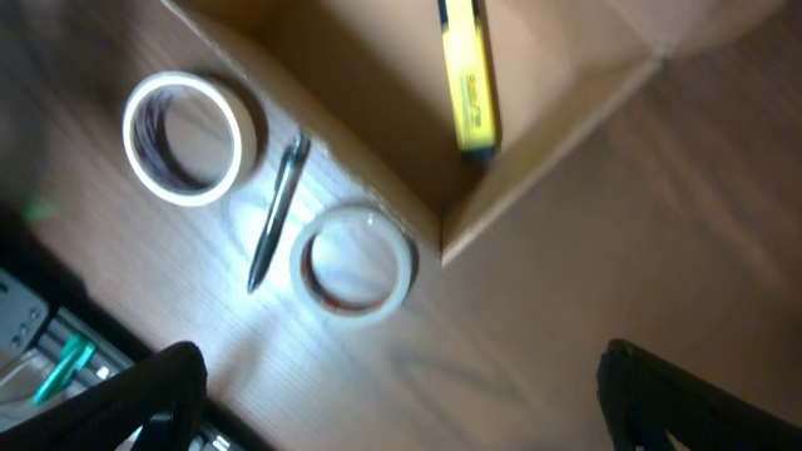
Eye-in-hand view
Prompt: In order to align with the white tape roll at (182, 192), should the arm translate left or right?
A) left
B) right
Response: A) left

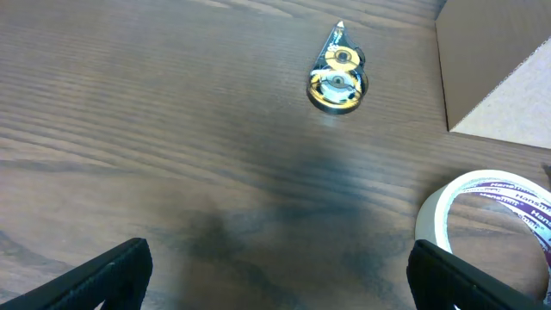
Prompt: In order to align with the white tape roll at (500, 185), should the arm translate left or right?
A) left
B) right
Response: B) right

